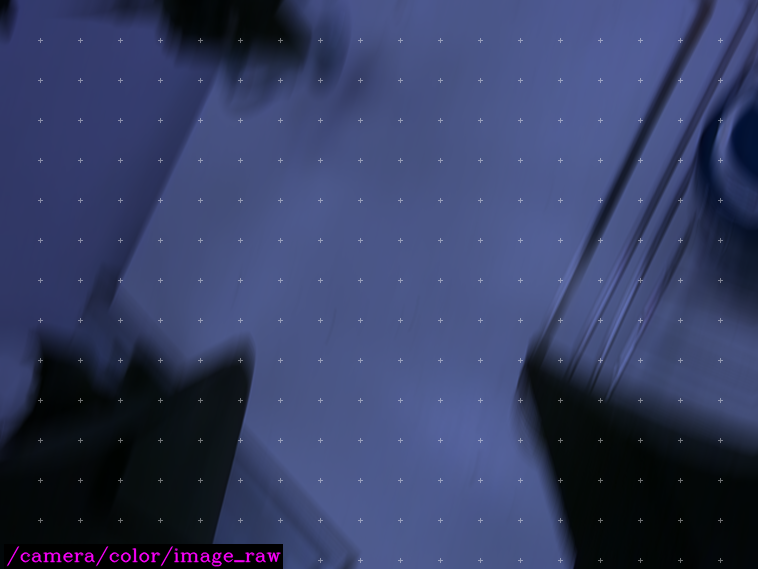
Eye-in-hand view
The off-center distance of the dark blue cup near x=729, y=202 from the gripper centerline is 12.7 centimetres to the right.
